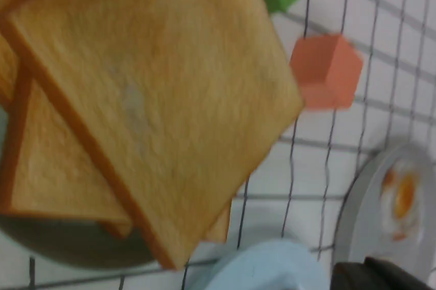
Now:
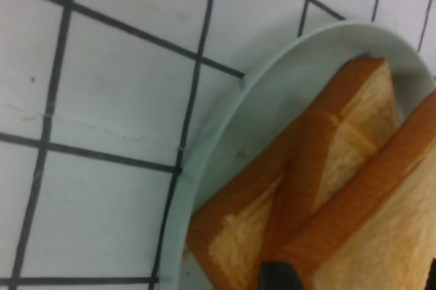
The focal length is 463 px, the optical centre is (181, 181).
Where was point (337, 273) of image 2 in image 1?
[53, 28]
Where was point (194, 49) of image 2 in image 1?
out of view
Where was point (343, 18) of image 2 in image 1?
out of view
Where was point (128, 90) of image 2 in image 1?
out of view
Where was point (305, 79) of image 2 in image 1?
out of view
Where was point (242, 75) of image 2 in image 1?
out of view
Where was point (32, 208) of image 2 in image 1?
out of view
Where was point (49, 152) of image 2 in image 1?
out of view
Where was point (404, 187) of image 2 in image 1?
out of view
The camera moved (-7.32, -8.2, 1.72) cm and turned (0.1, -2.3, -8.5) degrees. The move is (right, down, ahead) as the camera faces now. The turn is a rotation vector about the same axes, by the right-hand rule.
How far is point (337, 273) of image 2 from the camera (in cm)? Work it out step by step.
In image 1: (53, 28)
Lens distortion: small
Corrected for the turn = (53, 28) rotated by (-0.1, 2.3, 8.5) degrees = (96, 15)
Parallax in y = 15 - 273 = -258 px
Pixels from centre = 15 - 181 = -166 px
Depth = (focal length * move down - pixels from centre * move ahead) / parallax = (463 * (-8.2) - (-166) * 1.72) / (-258) = (-3796.6 - (-285.52)) / (-258) = -3511.08 / (-258) = 13.6 cm
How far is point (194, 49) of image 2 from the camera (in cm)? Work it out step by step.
In image 1: out of view, so can't triangulate
Depth ≈ 15.7 cm
